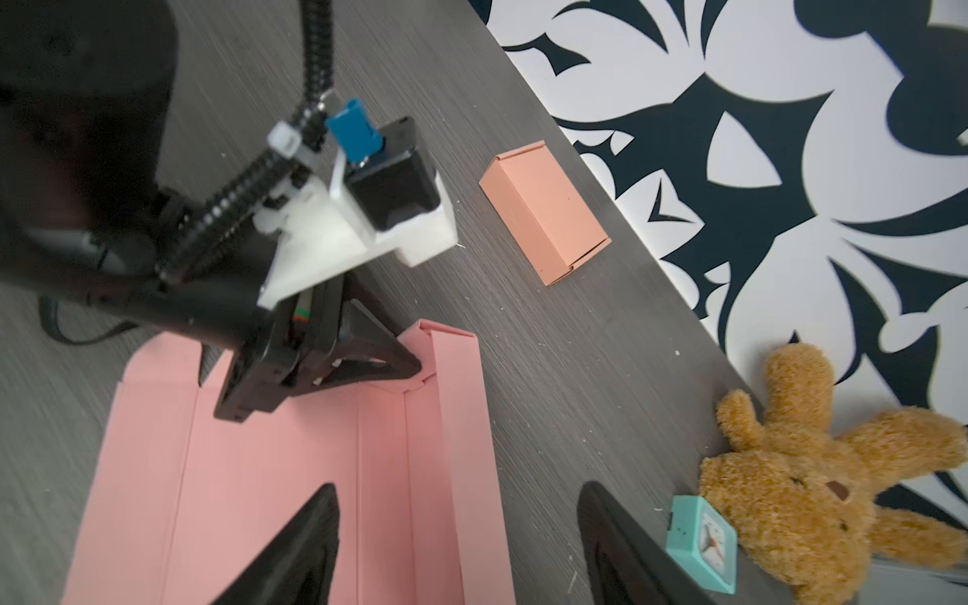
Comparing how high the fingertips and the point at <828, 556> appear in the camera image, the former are higher.
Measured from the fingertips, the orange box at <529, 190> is 36 cm away.
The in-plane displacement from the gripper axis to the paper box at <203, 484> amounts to 16 cm to the left and 10 cm down.
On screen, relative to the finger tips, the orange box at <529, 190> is higher.
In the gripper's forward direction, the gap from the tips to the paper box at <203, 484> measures 8 cm.
